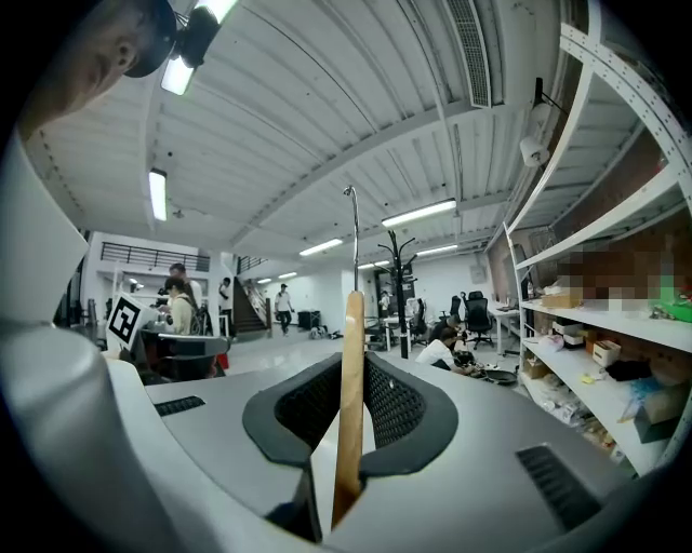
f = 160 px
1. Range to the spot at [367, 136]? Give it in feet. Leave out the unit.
5
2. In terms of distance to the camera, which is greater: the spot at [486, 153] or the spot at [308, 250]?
spot at [308, 250]
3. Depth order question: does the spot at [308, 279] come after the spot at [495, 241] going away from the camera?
yes
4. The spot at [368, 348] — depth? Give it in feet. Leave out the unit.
12
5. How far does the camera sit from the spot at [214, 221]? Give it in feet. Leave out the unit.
9
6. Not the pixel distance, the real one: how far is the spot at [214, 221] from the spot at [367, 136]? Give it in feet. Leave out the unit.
11
